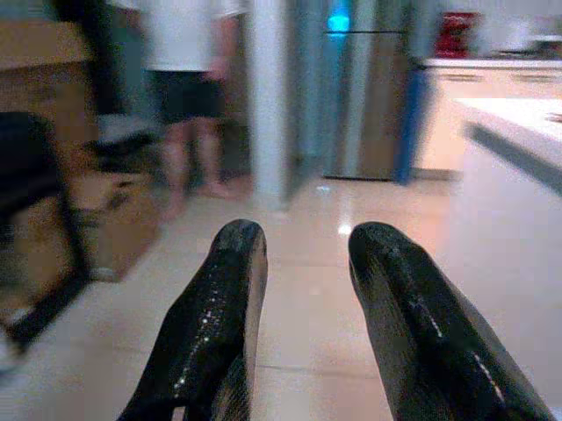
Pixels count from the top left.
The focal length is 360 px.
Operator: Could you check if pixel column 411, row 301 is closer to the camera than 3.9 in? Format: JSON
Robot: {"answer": true}
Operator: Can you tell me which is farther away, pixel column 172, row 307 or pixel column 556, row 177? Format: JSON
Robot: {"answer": "pixel column 556, row 177"}
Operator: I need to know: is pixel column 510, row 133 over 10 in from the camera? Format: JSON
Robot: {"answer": true}
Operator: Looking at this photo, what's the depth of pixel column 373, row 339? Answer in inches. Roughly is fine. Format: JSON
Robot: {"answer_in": 3}
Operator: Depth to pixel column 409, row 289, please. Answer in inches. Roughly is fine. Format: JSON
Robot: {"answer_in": 3}
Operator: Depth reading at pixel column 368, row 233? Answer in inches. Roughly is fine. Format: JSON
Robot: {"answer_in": 4}
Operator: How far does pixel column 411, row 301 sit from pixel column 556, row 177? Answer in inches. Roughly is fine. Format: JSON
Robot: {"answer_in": 21}
